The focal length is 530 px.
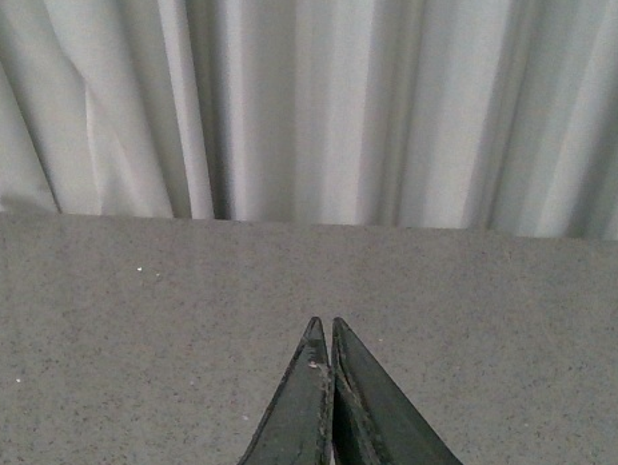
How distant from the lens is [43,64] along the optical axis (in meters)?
0.584

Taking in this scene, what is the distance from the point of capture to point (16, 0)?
543 millimetres

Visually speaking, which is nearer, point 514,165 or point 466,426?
point 466,426

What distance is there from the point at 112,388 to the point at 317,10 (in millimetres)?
433

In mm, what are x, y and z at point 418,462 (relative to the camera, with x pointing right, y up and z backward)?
(13, -28, -67)

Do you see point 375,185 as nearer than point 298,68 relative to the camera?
No

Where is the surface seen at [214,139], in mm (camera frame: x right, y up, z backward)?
(-120, 117, -659)

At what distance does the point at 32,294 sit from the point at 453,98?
1.672 ft

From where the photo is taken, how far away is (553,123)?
0.626 metres

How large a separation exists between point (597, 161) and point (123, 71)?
561 millimetres

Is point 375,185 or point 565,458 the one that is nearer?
point 565,458

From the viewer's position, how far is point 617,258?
639 mm

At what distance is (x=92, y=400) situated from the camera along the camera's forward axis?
431mm

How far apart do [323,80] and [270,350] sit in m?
0.312

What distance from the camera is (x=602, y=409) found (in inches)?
17.70

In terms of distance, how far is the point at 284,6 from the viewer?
570 millimetres

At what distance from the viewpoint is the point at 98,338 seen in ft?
1.608

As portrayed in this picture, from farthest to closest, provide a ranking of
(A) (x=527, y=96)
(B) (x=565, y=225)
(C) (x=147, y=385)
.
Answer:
(B) (x=565, y=225) → (A) (x=527, y=96) → (C) (x=147, y=385)

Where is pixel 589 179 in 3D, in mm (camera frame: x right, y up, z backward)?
(337, 64, -662)

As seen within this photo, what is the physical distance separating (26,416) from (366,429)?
1.415ft

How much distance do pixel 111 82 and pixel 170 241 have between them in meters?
0.196

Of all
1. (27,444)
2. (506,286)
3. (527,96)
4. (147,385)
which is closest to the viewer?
(27,444)

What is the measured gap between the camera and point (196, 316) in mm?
523
